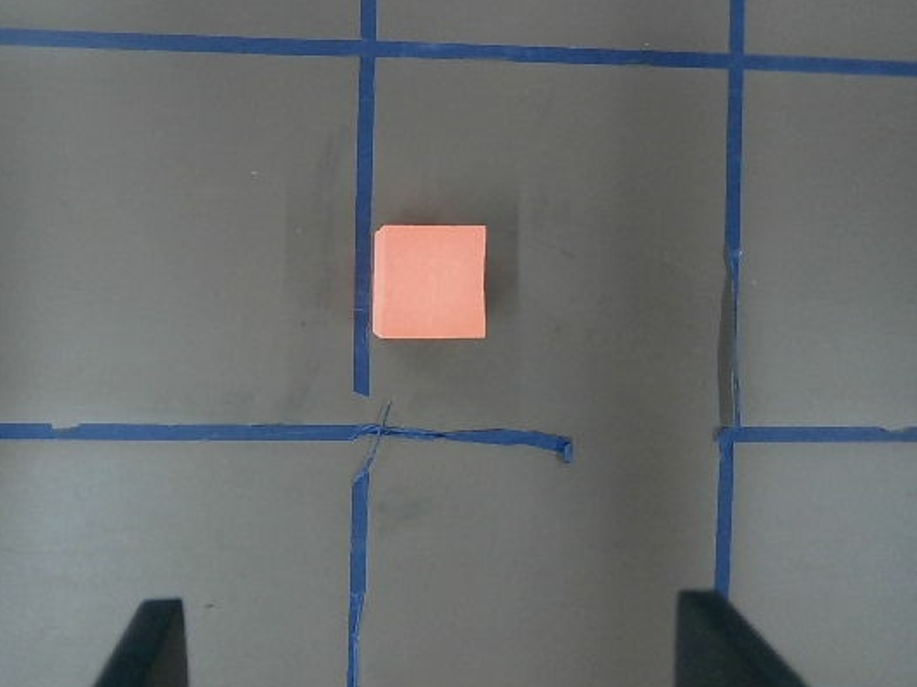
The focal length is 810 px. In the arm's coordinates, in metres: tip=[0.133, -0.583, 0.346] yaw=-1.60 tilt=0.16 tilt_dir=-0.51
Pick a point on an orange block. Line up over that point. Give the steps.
Orange block: at (429, 268)
Going straight down, the gripper lands at: (351, 436)
Offset right in the picture ~ 0.043 m
Offset up in the picture ~ 0.098 m
Picture right, in the arm's axes = (cos(yaw), sin(yaw)) = (cos(-1.60), sin(-1.60)) = (-0.029, -1.000)
Picture up, in the arm's axes = (-sin(yaw), cos(yaw)) = (1.000, -0.029)
Move = offset right * picture right + offset up * picture up = 0.043 * (-0.029, -1.000) + 0.098 * (1.000, -0.029) = (0.097, -0.046) m
Target = tip + move = (0.133, -0.583) + (0.097, -0.046) = (0.230, -0.629) m
Length of the move = sqrt(0.097**2 + (-0.046)**2) = 0.107 m
Lined up before moving (within 0.02 m)? 0.107 >= 0.02, so no
